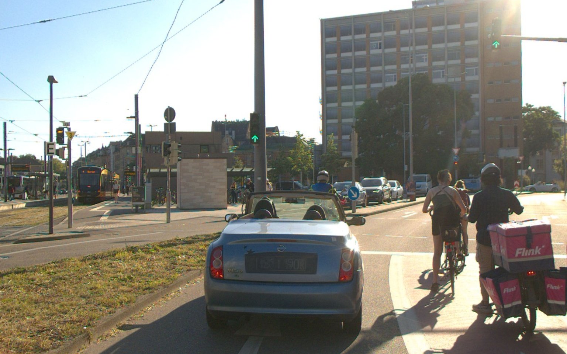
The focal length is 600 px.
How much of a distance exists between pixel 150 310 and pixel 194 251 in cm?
467

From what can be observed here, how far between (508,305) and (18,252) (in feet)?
38.3

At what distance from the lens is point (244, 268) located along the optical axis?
228 inches

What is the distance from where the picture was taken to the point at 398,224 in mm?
21190

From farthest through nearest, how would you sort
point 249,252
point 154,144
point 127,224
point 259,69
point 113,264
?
point 154,144 > point 127,224 > point 259,69 > point 113,264 > point 249,252

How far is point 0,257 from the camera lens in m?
13.2

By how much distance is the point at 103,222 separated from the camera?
80.7 feet

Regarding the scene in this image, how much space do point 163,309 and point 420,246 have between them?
344 inches

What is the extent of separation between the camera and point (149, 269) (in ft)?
30.9

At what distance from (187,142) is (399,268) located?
2474 inches

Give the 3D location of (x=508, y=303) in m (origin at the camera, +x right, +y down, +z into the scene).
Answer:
(2.28, 1.23, 6.07)

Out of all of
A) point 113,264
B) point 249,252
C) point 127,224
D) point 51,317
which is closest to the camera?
point 249,252

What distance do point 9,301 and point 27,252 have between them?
7.74 metres

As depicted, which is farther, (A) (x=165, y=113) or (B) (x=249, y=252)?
(A) (x=165, y=113)

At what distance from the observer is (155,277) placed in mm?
8785

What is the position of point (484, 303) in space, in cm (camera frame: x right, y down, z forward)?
(246, 148, 730)

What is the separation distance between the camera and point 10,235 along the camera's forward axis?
64.8ft

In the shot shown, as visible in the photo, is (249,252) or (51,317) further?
(51,317)

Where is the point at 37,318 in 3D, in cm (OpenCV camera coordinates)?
(-258, 141, 620)

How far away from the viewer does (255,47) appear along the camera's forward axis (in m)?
16.5

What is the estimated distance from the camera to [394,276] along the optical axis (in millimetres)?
9890

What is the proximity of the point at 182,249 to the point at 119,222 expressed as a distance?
44.3 ft

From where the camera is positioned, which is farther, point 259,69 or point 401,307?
point 259,69
